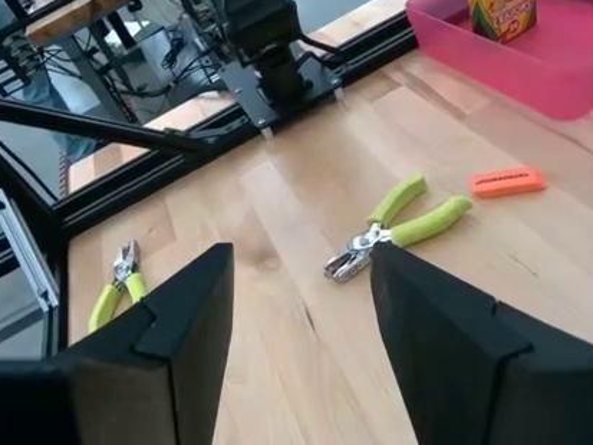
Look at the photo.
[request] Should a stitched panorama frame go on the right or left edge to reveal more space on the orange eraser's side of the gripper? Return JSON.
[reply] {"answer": "right"}
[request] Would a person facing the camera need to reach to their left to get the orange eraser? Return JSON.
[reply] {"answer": "yes"}
